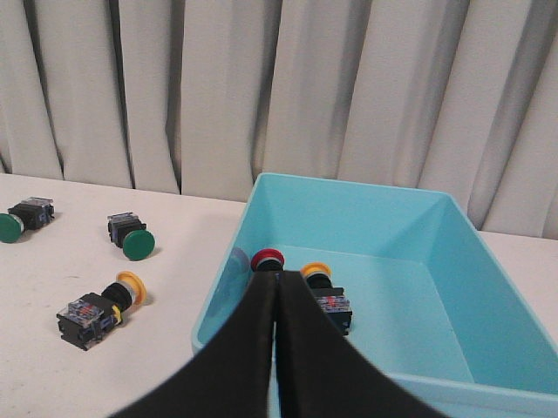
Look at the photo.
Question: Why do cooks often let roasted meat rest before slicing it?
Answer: Resting helps the meat keep more of its juices when it is cut.

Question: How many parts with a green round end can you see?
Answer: There are two parts with a green round end.

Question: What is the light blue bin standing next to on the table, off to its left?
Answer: Small dark blocky parts with coloured round ends are lying on the table to the left of the bin.

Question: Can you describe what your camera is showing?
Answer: I see a pale table with an open light blue bin and several small dark parts with coloured ends in and around it, in front of a light curtain, with my dark gripper at the bottom.

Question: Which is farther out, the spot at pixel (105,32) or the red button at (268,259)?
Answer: the spot at pixel (105,32)

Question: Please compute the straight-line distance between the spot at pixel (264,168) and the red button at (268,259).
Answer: around 0.233 meters

